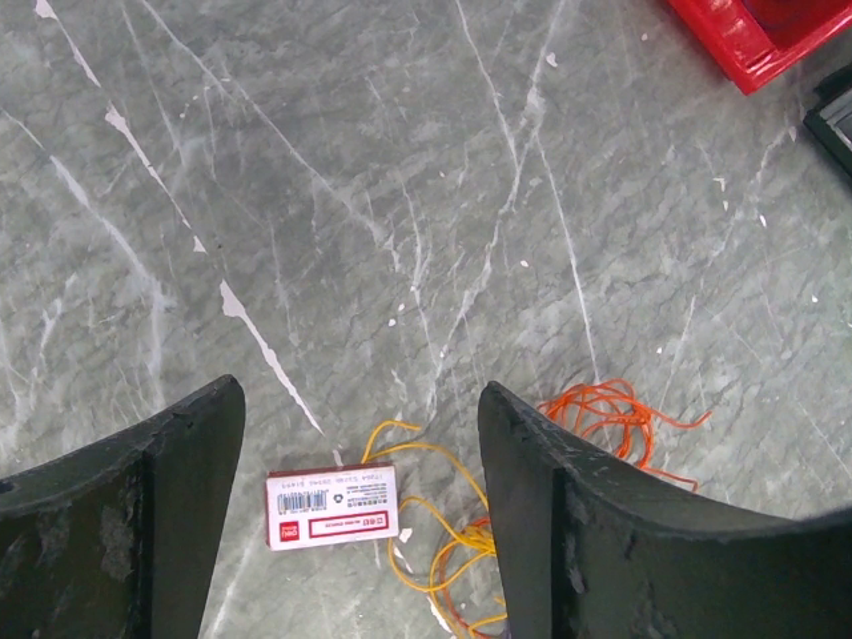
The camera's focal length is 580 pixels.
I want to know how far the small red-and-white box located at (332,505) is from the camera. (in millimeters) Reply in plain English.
Close to 304 mm.

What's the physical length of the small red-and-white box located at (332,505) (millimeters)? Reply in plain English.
That's around 69 mm.

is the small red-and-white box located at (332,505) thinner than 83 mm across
yes

